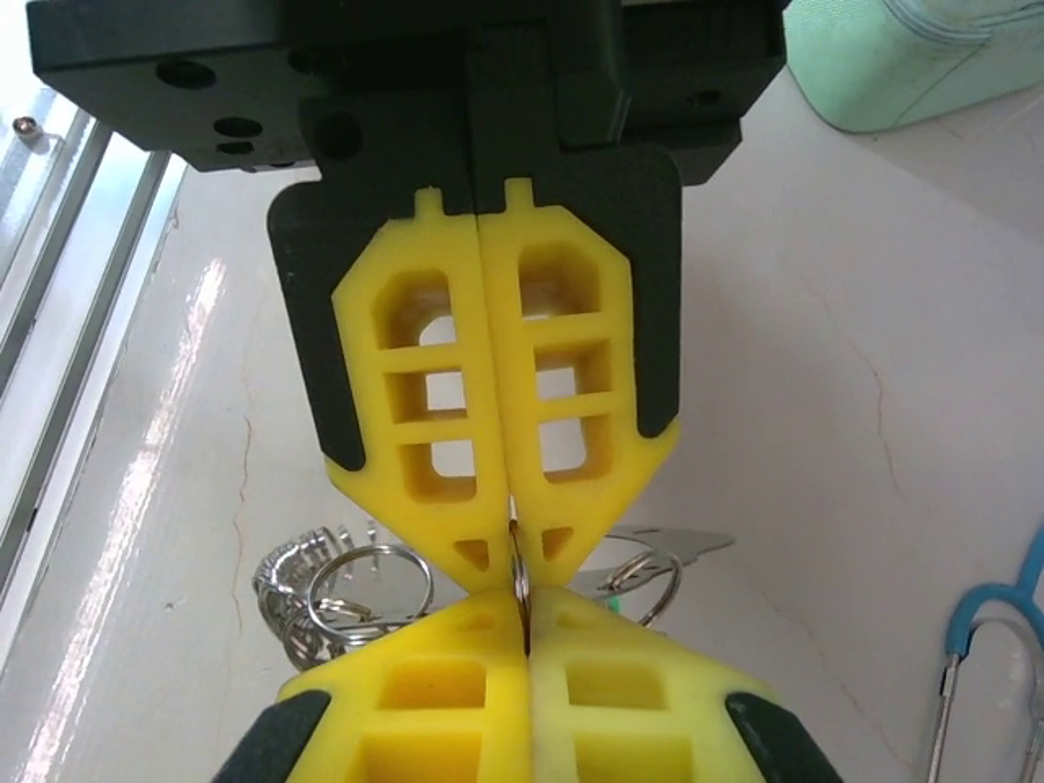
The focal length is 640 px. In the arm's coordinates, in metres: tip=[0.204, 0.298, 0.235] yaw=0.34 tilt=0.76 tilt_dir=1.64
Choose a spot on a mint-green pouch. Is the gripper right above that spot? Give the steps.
Mint-green pouch: pixel (875, 64)
Spot straight below the gripper: (411, 580)
Offset right in the image: about 0.256 m
Offset up in the image: about 0.297 m
Image right, in the arm's axes = (cos(yaw), sin(yaw)) = (cos(0.34), sin(0.34)) = (0.943, 0.333)
Image up, in the arm's axes = (-sin(yaw), cos(yaw)) = (-0.333, 0.943)
Move = offset right * image right + offset up * image up = 0.256 * (0.943, 0.333) + 0.297 * (-0.333, 0.943) = (0.143, 0.365) m
New position = tip + move = (0.204, 0.298) + (0.143, 0.365) = (0.347, 0.663) m
Length of the move = sqrt(0.143^2 + 0.365^2) = 0.392 m
Lined up (within 0.02 m)? 0.392 >= 0.02, so no
